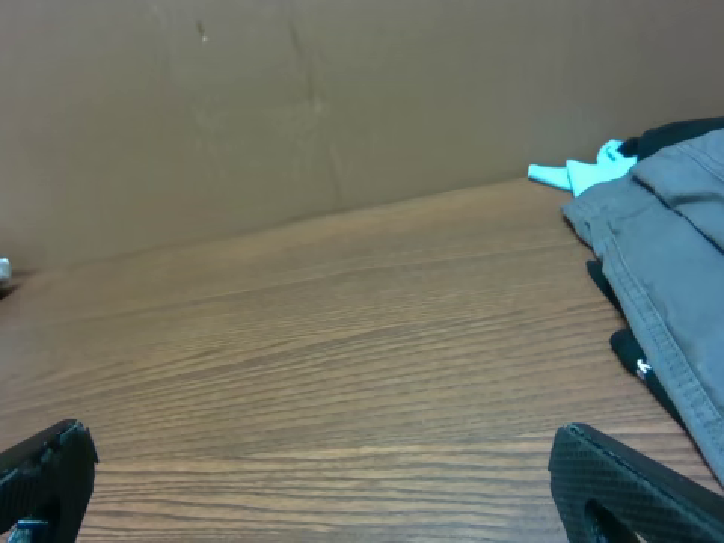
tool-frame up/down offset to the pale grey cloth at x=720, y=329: down 73mm
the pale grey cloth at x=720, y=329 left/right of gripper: right
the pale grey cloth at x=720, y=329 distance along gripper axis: 164mm
